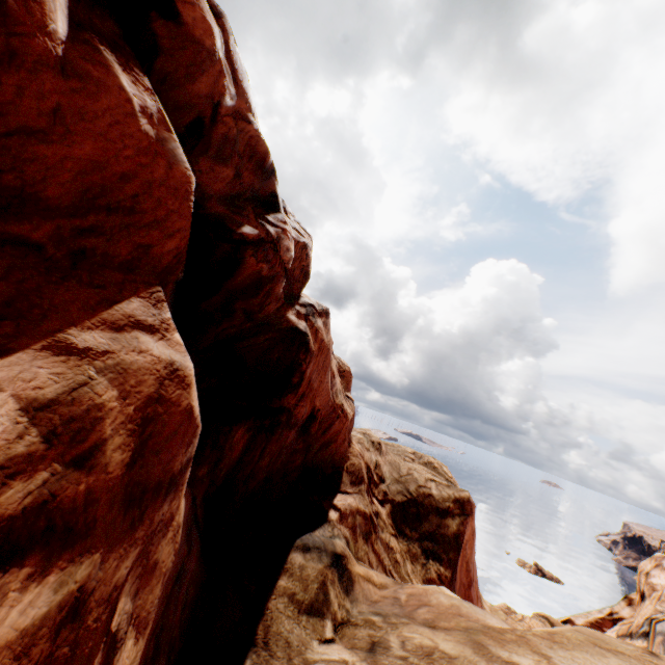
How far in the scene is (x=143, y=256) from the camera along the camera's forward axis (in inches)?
180

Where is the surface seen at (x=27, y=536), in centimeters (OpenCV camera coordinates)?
(-220, 147, 240)

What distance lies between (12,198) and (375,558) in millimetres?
12324

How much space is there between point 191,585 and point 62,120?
698 centimetres

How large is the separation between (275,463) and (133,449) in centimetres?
723

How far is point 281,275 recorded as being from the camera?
8.63m

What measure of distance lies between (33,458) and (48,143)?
9.44 ft

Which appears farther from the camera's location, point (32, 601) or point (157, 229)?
point (157, 229)

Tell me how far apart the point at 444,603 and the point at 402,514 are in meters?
6.77

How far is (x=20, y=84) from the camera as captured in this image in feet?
9.21

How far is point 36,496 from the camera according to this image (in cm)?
252

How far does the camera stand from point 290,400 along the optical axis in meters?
9.52

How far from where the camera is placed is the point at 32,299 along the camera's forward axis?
3191mm

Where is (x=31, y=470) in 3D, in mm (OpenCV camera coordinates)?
(-2288, 1047, 2529)

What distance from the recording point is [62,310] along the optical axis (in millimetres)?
3367

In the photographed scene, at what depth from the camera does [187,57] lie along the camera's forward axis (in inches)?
204

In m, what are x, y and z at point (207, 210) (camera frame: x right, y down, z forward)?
(-2.59, -2.53, 6.89)

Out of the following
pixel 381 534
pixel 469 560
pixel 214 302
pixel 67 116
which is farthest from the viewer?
pixel 469 560

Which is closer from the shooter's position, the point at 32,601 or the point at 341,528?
the point at 32,601

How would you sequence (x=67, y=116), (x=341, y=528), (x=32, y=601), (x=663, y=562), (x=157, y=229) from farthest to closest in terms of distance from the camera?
(x=663, y=562)
(x=341, y=528)
(x=157, y=229)
(x=67, y=116)
(x=32, y=601)

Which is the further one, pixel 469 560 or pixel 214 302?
pixel 469 560

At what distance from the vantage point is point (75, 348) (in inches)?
127

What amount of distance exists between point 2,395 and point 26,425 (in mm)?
283
